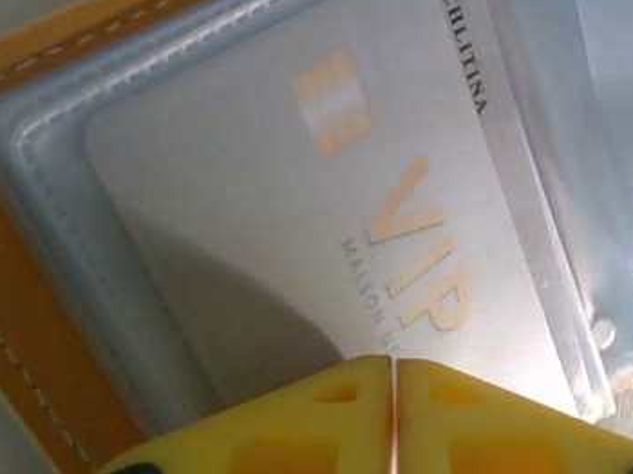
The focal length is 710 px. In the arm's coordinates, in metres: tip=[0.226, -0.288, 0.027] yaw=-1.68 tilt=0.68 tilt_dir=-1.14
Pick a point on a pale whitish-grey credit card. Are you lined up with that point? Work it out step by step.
Pale whitish-grey credit card: pixel (304, 187)
Where the gripper would land if it went straight down: (344, 359)
Error right in the picture: about -0.011 m
Error up in the picture: about 0.028 m
Picture right, in the arm's axes = (cos(yaw), sin(yaw)) = (cos(-1.68), sin(-1.68)) = (-0.109, -0.994)
Picture up, in the arm's axes = (-sin(yaw), cos(yaw)) = (0.994, -0.109)
Move = error right * picture right + error up * picture up = -0.011 * (-0.109, -0.994) + 0.028 * (0.994, -0.109) = (0.029, 0.008) m
New position = tip + move = (0.226, -0.288) + (0.029, 0.008) = (0.255, -0.280) m
Length of the move = sqrt(0.029^2 + 0.008^2) = 0.030 m
Lined up (within 0.02 m)? 0.030 >= 0.02, so no
